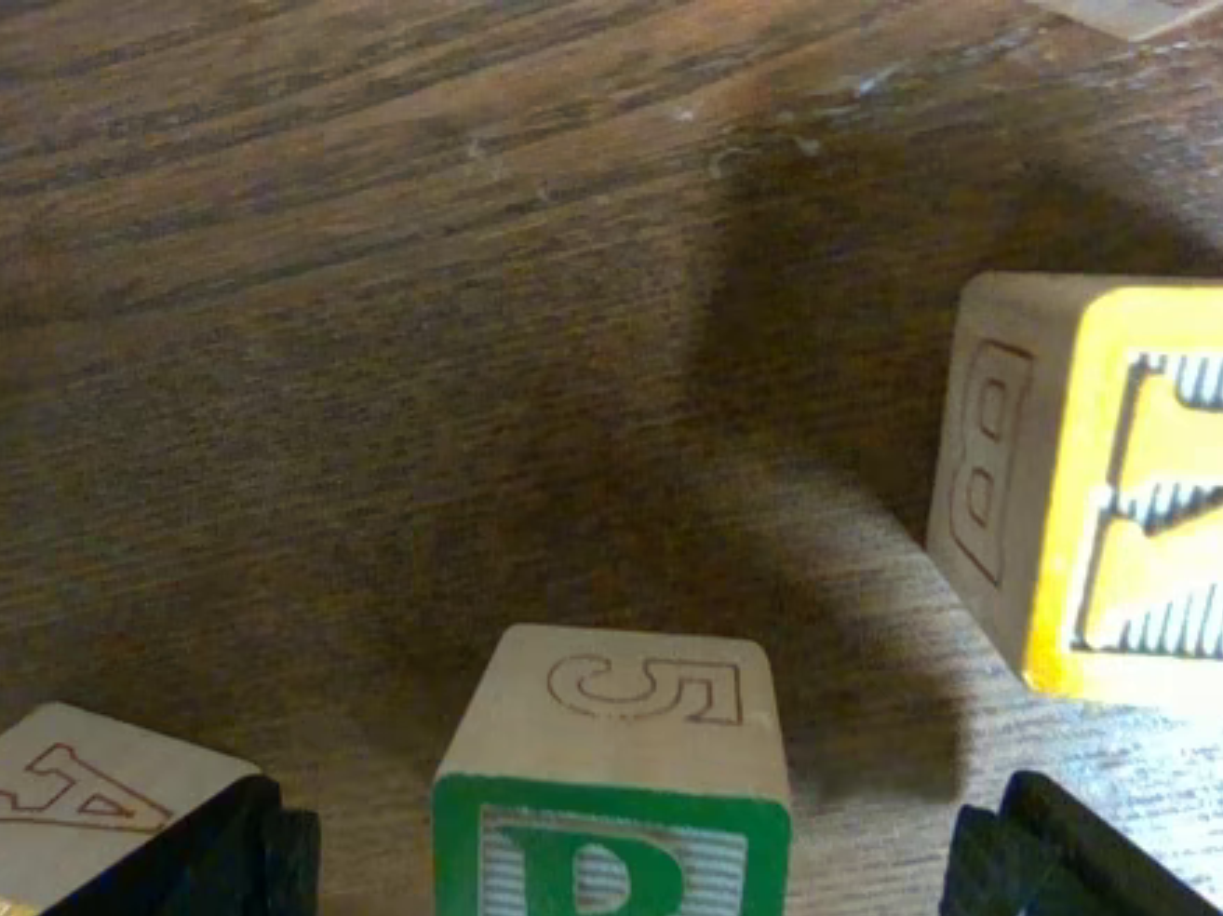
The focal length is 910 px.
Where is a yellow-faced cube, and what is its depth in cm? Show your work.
Position in the image: (1210, 520)
Endpoints: (1201, 701), (1218, 286)
Span in the image = √((1218 − 1201)² + (701 − 286)²) = 415 px
Real span ≈ 3.0 cm
Depth = focal length × real span ÷ span in the image = 910 × 3.0 ÷ 415 = 6.6 cm
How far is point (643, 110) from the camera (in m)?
0.088
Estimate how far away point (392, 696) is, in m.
0.109
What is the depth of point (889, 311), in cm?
9.0
